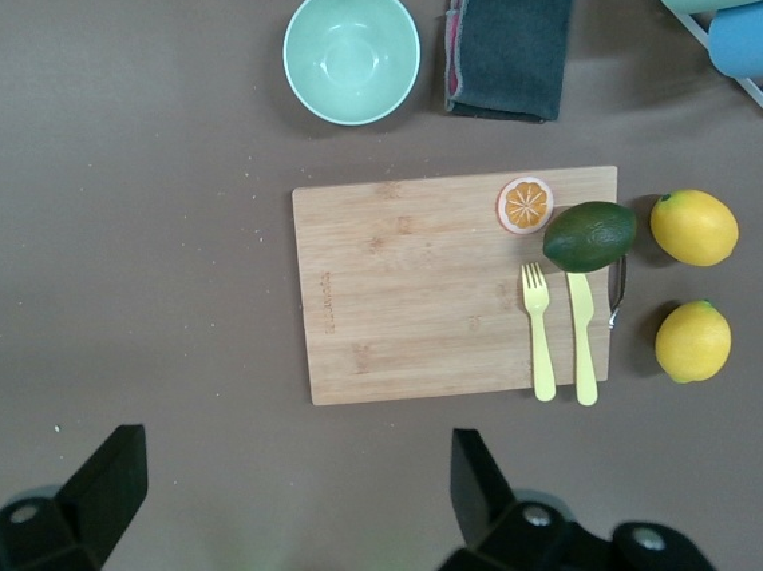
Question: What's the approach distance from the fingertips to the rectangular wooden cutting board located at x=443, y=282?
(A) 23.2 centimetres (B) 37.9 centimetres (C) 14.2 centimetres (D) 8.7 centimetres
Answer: (B) 37.9 centimetres

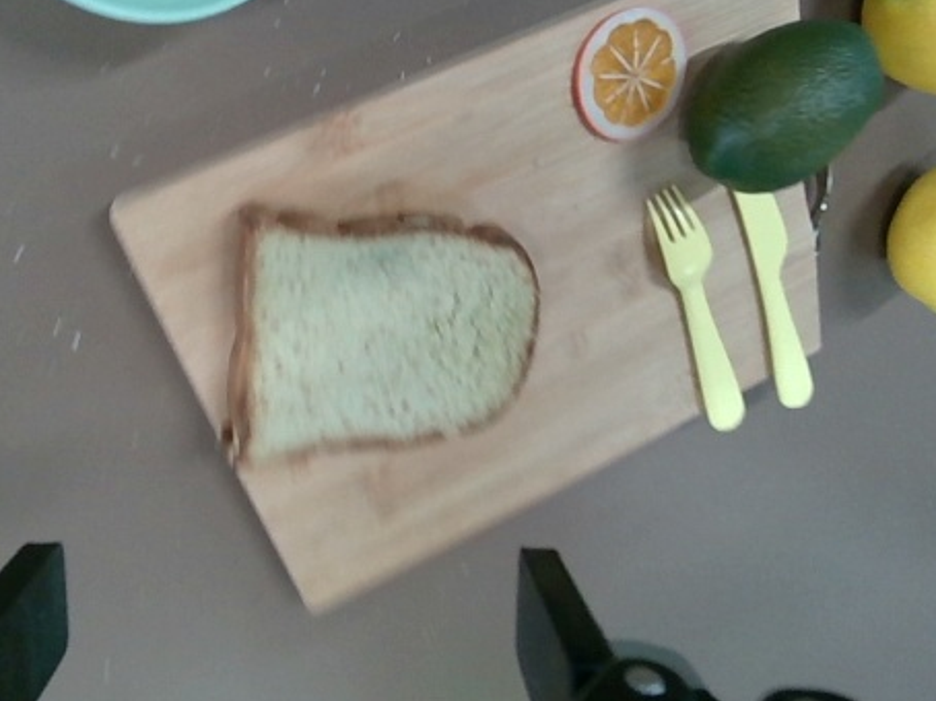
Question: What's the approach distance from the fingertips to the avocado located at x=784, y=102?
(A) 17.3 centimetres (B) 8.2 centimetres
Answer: (A) 17.3 centimetres

